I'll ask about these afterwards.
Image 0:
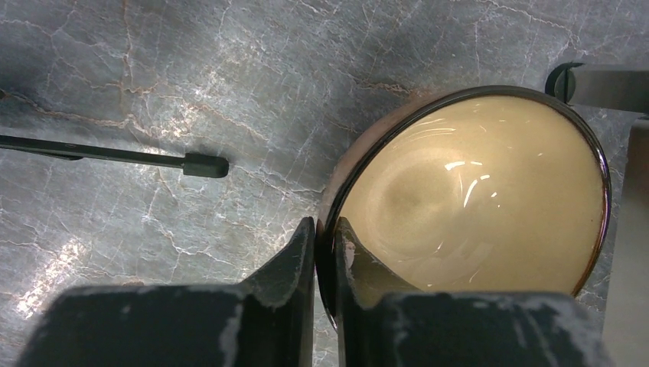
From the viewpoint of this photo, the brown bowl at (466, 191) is 17 centimeters away.
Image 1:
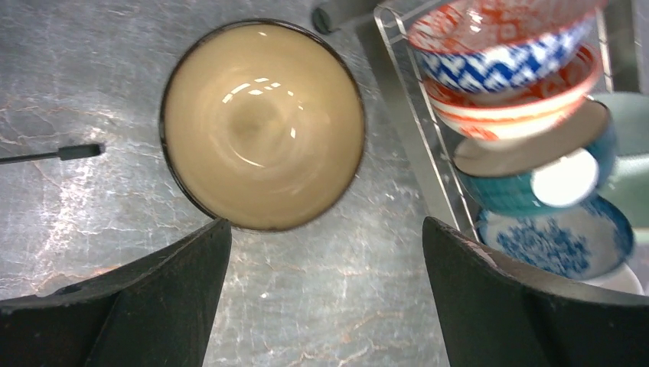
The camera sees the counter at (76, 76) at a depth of 21 centimeters.
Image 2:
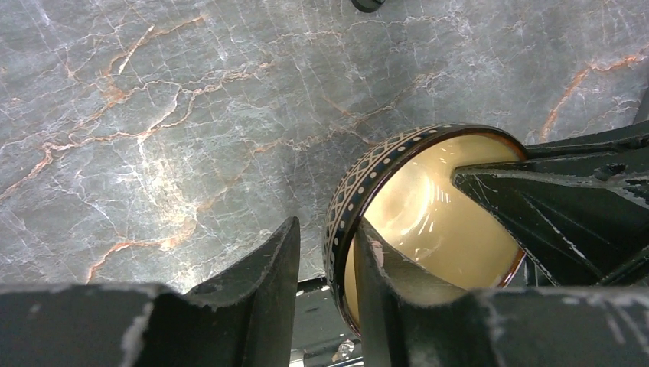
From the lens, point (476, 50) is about 23 centimeters away.
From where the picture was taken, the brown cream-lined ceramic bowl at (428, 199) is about 19 centimeters away.
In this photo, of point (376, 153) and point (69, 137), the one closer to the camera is point (376, 153).
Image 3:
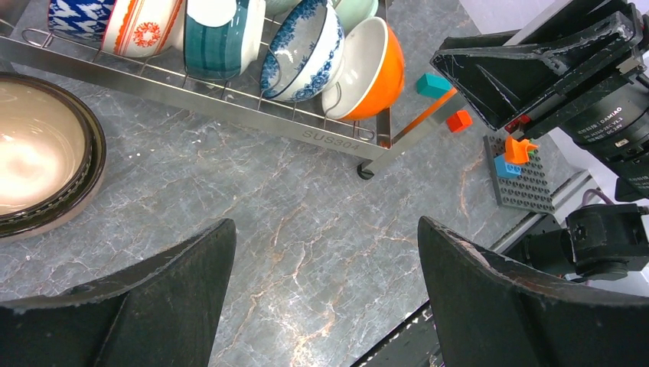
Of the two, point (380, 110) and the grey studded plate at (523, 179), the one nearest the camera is point (380, 110).
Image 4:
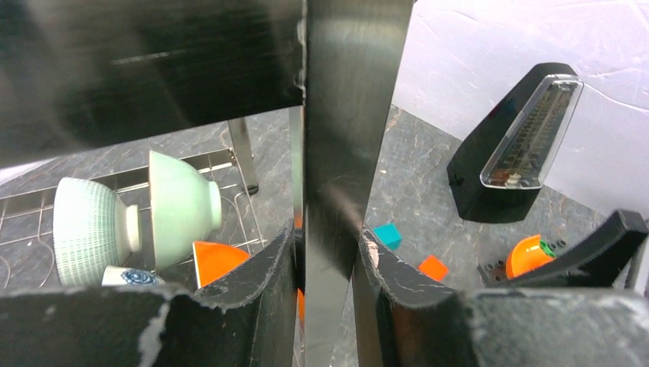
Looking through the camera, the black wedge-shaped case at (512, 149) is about 38 centimeters away.
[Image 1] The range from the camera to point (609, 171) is 23 centimeters.
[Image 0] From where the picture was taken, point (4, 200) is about 17 centimeters away.
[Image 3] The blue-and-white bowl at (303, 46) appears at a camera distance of 39 centimeters.
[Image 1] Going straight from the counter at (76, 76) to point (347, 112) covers 18 centimeters.
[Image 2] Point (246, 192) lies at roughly 21 centimeters from the camera.
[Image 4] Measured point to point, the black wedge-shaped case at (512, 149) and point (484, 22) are 20 centimeters apart.
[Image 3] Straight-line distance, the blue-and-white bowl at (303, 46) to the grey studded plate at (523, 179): 43 centimeters.
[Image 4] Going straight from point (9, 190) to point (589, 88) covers 78 centimeters.
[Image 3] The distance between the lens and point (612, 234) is 39 centimeters.
